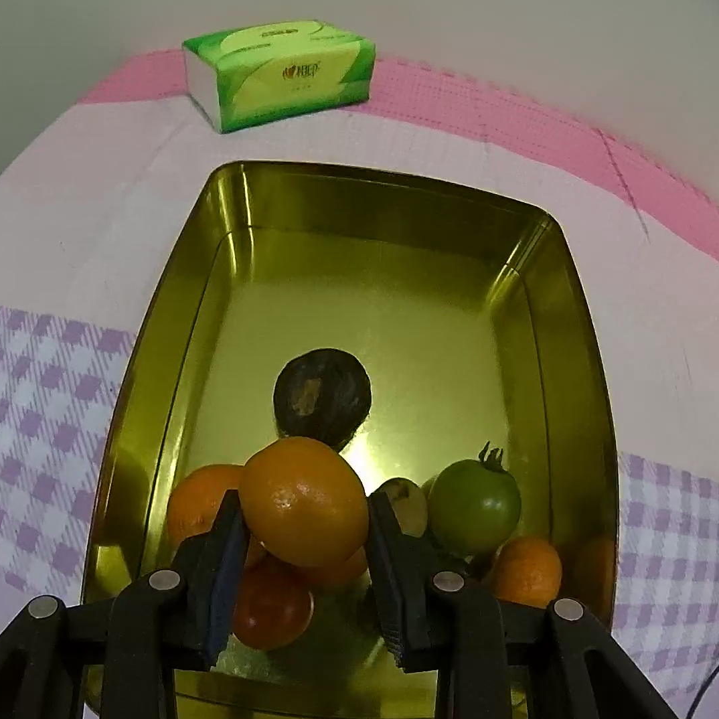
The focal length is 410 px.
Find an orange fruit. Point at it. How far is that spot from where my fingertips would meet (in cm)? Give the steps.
Where the fingertips would meet: at (303, 499), depth ≈ 13.1 cm
Orange fruit: at (303, 498), depth ≈ 9.9 cm
Ahead = object depth − fingertip depth = 9.9 − 13.1 = -3.2 cm
Right of the fingertips ≈ 0.0 cm
Down from the fingertips ≈ -0.8 cm
Distance = √(ahead² + right² + down²) = √((-3.2)² + 0.0² + (-0.8)²) = 3.3 cm
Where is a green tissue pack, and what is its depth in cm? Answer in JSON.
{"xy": [255, 75], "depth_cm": 22.6}
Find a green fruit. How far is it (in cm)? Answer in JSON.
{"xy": [474, 501], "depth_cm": 13.2}
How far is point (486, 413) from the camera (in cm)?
17.6
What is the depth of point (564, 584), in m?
0.131
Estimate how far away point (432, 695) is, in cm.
12.8
